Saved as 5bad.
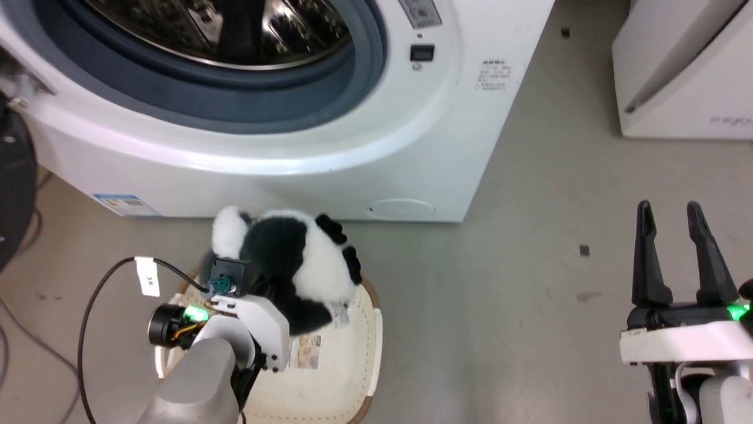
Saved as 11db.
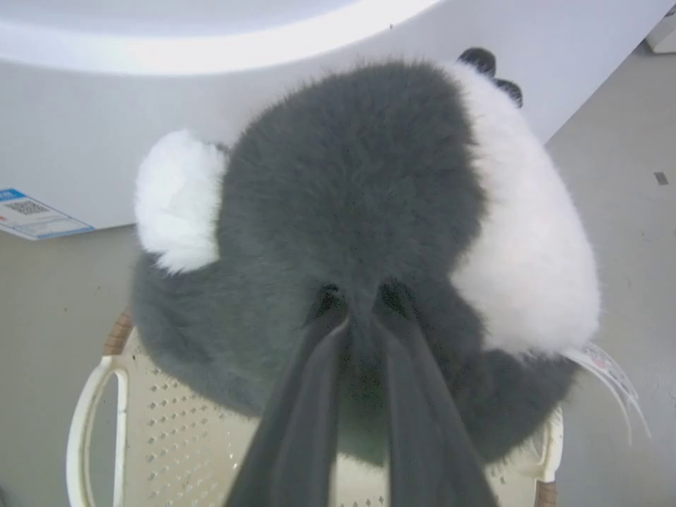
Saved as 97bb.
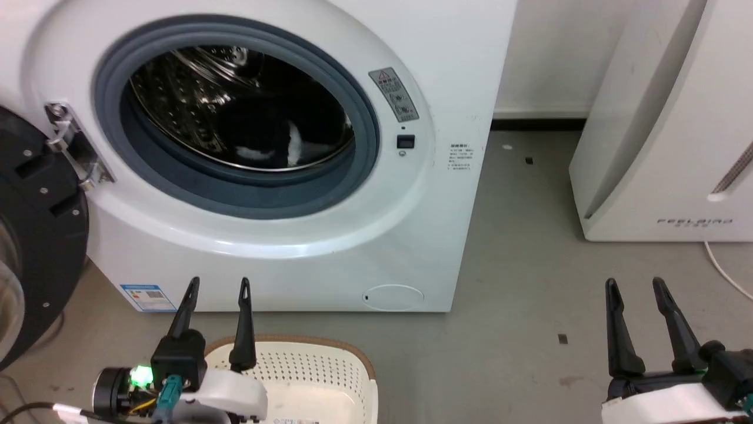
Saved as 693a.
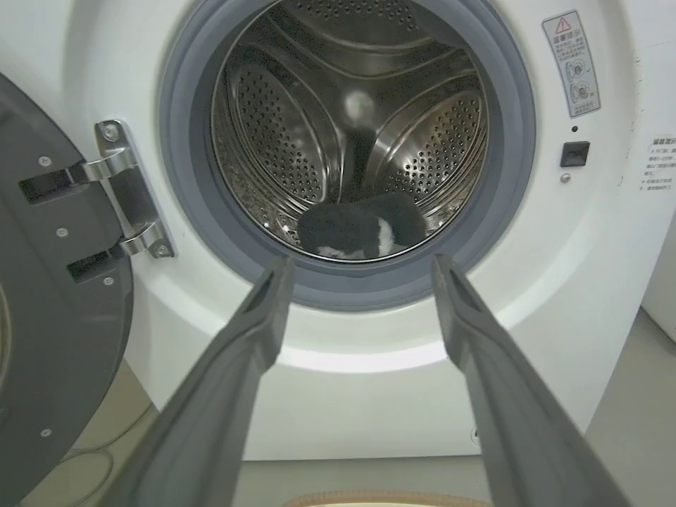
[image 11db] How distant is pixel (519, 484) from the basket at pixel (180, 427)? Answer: 27.8 cm
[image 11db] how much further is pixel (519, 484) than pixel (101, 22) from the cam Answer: 3.3 cm
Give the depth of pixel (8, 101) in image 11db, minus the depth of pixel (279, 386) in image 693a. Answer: -23.5 cm
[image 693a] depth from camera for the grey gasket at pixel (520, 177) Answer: 30.1 cm
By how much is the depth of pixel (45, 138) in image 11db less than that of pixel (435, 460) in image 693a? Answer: 27.8 cm
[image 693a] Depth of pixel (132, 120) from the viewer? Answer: 31.6 cm
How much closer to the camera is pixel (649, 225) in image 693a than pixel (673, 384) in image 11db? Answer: 7.1 cm
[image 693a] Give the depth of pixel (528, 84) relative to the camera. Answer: 26.1 cm
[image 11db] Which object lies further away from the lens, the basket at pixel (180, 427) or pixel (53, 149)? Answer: The basket at pixel (180, 427)
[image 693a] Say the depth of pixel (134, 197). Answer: 35.0 cm
